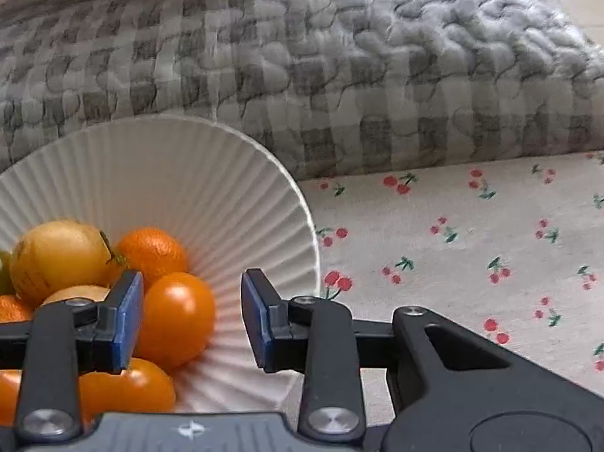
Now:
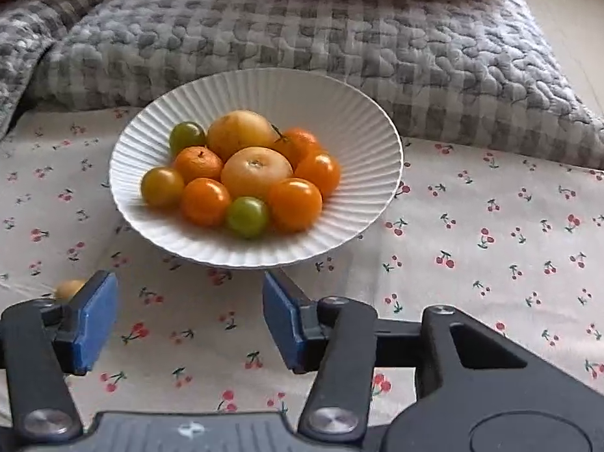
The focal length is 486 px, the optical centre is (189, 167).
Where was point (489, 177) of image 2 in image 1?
[483, 213]
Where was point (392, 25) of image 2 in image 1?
[275, 1]
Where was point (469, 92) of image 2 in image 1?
[423, 80]
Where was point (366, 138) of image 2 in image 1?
[255, 221]
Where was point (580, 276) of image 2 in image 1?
out of view
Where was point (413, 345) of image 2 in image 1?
on the gripper
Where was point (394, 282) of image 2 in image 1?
out of view
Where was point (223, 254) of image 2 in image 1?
out of view
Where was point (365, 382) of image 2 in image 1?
on the gripper
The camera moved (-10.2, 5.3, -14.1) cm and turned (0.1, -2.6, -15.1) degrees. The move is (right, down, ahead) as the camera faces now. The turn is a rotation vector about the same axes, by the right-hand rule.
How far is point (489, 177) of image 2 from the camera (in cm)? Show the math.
Same point in image 1: (483, 213)
Lens distortion: too large to triangulate
Estimated depth ≈ 33.3 cm
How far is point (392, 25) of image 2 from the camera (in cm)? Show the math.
Same point in image 1: (275, 1)
Lens distortion: too large to triangulate
Estimated depth ≈ 40.4 cm
